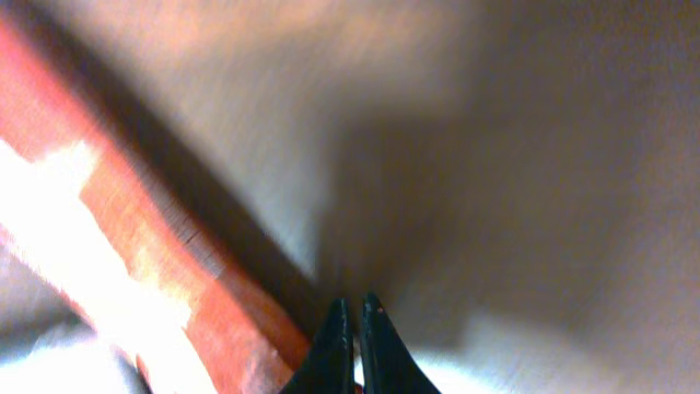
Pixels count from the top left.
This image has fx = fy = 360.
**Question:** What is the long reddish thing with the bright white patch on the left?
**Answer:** It's too blurry to be sure, but it looks like a long orange-red object, perhaps a box or packet, with a white glare or panel along it.

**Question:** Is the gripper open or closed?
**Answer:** Nearly closed, with its dark tips close together.

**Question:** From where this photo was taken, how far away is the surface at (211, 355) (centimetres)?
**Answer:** 9.9

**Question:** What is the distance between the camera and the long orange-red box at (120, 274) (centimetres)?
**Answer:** 10.2

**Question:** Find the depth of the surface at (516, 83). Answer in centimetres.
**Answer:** 8.3

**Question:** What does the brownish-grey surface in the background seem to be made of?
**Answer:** Hard to tell; something smooth and slightly shiny.

